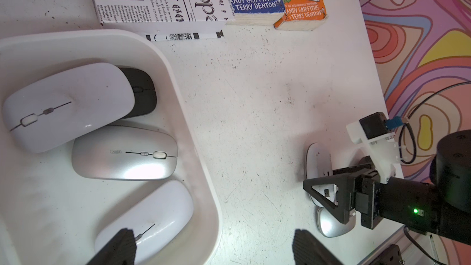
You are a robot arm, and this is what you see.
Can you tell me which way the gripper should slide sideways to line up with the black mouse at (138, 77)? -> left
With the black mouse at (138, 77) as reference, answer right or left: where is the white storage box at (51, 209) in the image? -> left
Can you tell if the white mouse at (73, 102) is to the left of your hand? True or false? -> true
is the silver mouse at (118, 152) close enough for the fingertips if they can only reach 0.3 m? True or false? -> true
